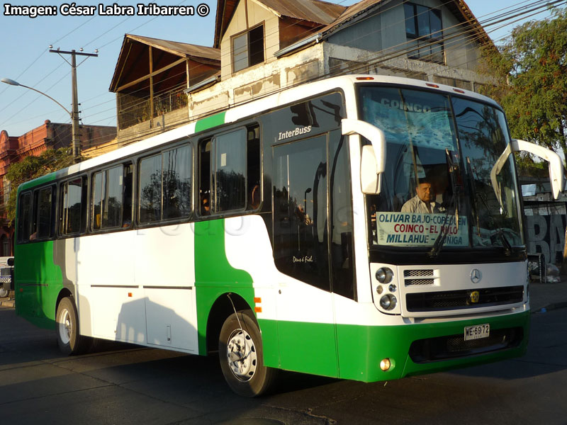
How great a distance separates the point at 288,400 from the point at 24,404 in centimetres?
322

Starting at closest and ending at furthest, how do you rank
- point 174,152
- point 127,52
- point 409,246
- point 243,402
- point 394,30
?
point 409,246 < point 243,402 < point 174,152 < point 394,30 < point 127,52

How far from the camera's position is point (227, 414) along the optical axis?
21.6 ft

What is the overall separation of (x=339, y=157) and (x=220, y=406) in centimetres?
306

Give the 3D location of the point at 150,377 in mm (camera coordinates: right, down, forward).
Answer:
(-1917, 2377, 9133)

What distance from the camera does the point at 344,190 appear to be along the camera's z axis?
616 cm

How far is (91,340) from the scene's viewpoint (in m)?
12.0

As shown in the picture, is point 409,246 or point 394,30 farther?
point 394,30

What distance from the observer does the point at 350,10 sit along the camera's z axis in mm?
25516

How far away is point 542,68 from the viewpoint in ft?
62.3

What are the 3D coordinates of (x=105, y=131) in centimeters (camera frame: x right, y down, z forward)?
(-1346, -613, 4781)

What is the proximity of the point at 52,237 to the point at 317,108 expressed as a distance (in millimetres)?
8094

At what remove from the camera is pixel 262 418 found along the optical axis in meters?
6.30

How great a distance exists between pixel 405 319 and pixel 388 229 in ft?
2.81

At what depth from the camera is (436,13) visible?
26.5m

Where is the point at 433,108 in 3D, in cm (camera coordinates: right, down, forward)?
(157, -110, 663)

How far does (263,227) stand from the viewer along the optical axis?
711 cm

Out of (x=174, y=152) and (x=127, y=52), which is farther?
(x=127, y=52)

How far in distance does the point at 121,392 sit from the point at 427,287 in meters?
4.29

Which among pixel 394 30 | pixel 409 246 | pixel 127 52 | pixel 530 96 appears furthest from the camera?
pixel 127 52

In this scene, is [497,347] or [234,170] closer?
[497,347]

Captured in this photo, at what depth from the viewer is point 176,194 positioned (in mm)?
8867

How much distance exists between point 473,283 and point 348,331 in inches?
54.7
